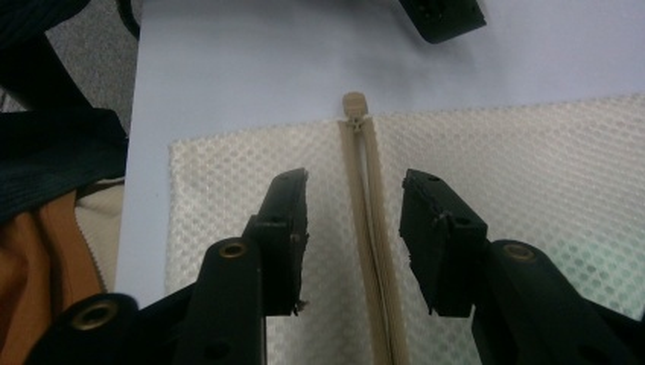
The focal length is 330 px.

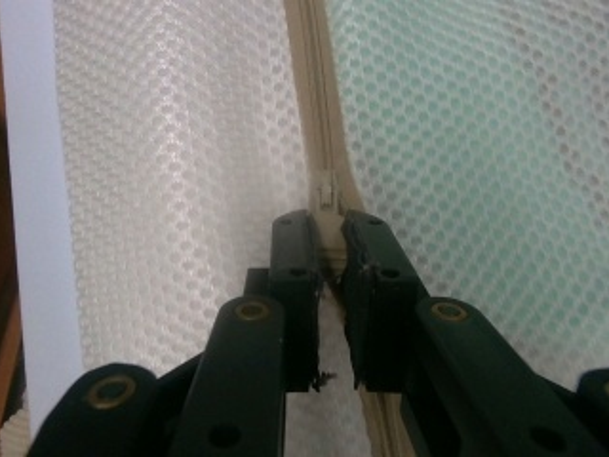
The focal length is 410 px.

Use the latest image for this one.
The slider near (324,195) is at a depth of ten centimetres.
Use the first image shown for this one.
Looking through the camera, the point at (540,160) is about fourteen centimetres away.
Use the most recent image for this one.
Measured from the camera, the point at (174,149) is thirteen centimetres away.
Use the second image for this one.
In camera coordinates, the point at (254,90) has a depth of fourteen centimetres.
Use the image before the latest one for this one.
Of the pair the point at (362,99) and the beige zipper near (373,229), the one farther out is the point at (362,99).
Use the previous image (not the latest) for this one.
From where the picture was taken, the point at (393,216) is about thirteen centimetres away.
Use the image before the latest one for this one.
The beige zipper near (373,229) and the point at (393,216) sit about one centimetre from each other.
